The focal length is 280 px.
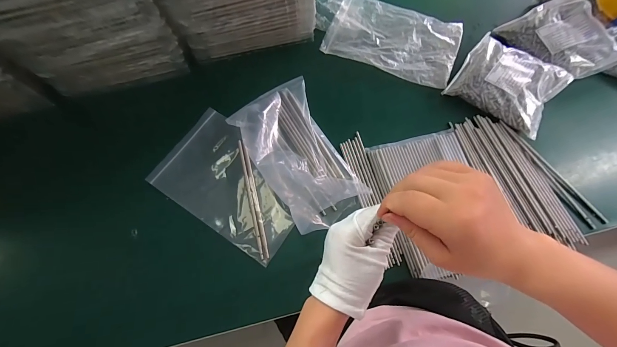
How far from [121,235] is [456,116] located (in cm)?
118.3

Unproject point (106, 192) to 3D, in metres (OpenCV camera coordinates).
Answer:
(-0.748, 0.072, 1.032)

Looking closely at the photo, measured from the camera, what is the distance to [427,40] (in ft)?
2.094

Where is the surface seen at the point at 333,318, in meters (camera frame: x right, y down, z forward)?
(0.024, 0.135, 0.260)

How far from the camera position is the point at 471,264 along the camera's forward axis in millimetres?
201

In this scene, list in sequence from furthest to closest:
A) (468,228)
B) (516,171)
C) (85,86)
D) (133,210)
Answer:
1. (133,210)
2. (85,86)
3. (516,171)
4. (468,228)

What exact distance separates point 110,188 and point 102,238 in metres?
0.183

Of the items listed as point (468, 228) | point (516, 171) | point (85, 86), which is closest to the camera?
point (468, 228)

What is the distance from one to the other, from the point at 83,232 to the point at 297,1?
3.281 feet

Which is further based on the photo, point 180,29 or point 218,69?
point 218,69

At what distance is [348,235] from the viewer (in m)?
0.263

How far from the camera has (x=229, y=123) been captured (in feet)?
1.865

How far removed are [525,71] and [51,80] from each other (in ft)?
3.106

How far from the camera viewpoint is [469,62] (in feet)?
1.935

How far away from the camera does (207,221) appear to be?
0.522 metres

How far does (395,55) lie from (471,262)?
53.3cm

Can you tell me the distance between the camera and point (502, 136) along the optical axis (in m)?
0.547

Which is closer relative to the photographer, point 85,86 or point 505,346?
point 505,346

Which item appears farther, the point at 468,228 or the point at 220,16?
the point at 220,16

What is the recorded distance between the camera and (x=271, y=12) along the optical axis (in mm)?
552

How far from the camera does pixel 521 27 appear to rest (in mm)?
604

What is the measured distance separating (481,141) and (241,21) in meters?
0.533

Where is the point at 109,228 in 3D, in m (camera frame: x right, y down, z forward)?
(-0.730, 0.204, 1.022)
